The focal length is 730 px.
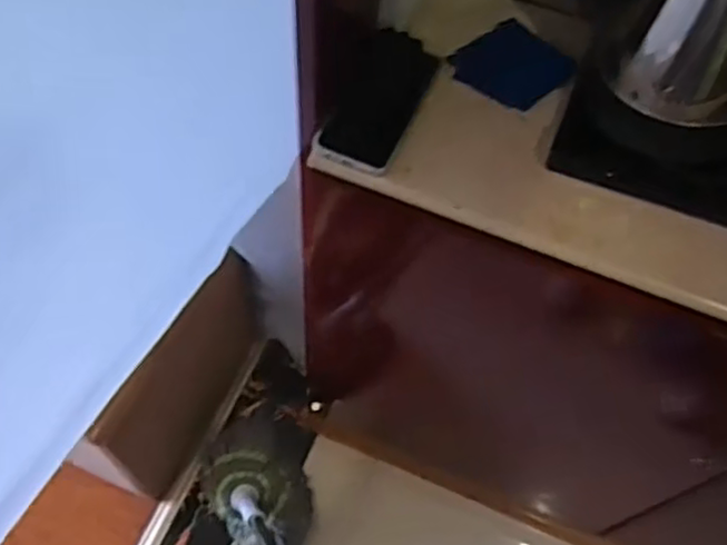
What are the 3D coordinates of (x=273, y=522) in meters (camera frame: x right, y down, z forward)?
(-0.168, 0.462, 1.351)

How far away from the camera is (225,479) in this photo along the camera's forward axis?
1382 millimetres

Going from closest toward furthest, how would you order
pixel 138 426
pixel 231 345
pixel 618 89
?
pixel 618 89
pixel 138 426
pixel 231 345

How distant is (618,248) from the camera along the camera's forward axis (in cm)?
68.1

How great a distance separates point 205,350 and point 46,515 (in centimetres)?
45.4

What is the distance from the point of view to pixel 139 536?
1401 mm

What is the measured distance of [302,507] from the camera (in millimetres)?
1402

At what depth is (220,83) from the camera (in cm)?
73.5

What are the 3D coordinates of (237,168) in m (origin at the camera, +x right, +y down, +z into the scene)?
(-0.126, -0.104, 0.723)

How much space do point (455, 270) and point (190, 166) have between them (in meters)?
0.917

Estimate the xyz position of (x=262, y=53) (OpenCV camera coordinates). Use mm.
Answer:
(-104, -224, 743)

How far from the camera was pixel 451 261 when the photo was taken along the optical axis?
154.5cm

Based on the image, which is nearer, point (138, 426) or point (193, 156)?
point (193, 156)

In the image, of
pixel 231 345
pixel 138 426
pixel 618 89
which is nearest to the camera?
pixel 618 89

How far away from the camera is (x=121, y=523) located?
1478 millimetres

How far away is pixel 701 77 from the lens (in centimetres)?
66.1

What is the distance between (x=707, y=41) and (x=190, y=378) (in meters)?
1.108

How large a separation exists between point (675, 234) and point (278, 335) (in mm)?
1005

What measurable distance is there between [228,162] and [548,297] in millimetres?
969

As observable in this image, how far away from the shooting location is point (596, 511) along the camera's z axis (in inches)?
62.15

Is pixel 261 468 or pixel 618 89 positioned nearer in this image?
pixel 618 89

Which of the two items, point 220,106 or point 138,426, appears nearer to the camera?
point 220,106

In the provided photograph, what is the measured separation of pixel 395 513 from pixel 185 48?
1066mm
